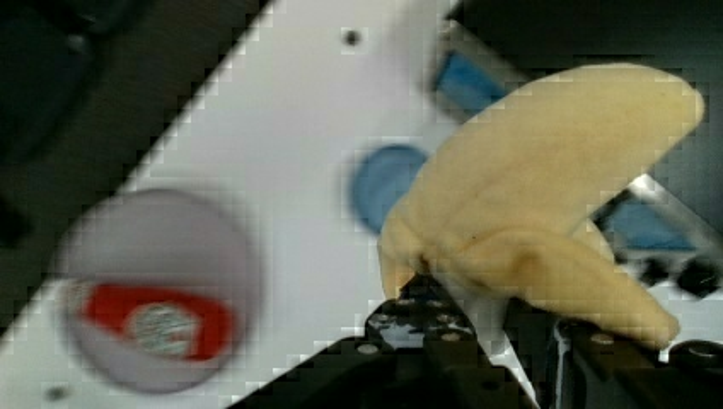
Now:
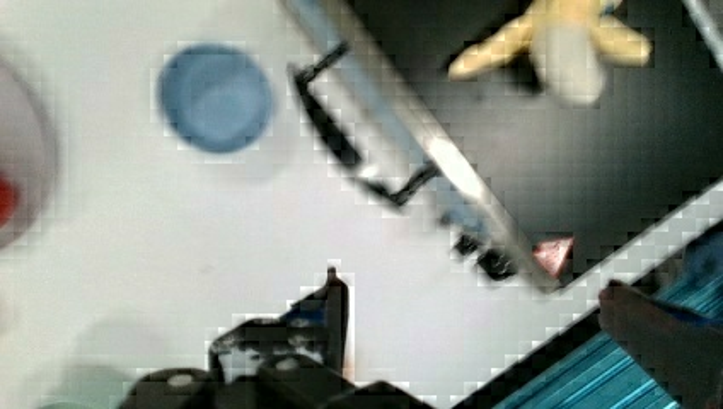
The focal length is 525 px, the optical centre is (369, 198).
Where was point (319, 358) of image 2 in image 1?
on the gripper
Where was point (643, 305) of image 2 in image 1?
on the gripper
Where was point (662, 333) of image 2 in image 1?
on the gripper
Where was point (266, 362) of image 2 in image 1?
on the gripper
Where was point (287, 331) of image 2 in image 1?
on the gripper
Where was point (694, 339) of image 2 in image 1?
on the gripper
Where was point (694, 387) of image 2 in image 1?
on the gripper
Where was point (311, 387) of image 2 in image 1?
on the gripper
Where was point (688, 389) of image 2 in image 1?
on the gripper
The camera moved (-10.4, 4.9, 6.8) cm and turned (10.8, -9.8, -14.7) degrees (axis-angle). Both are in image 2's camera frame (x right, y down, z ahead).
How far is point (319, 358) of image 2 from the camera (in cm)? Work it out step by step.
Match in image 1: it moves with the camera, so can't triangulate
Depth by eye ≈ 11.1 cm
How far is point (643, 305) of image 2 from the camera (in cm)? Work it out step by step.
Match in image 1: it moves with the camera, so can't triangulate
Depth by eye ≈ 14.4 cm
